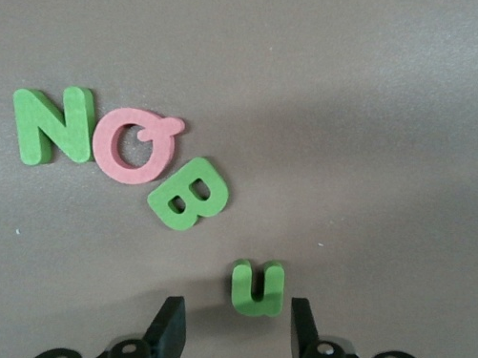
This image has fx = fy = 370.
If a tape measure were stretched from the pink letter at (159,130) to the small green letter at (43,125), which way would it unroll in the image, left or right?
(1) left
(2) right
1
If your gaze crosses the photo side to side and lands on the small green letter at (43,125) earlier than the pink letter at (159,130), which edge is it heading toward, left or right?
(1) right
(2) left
1
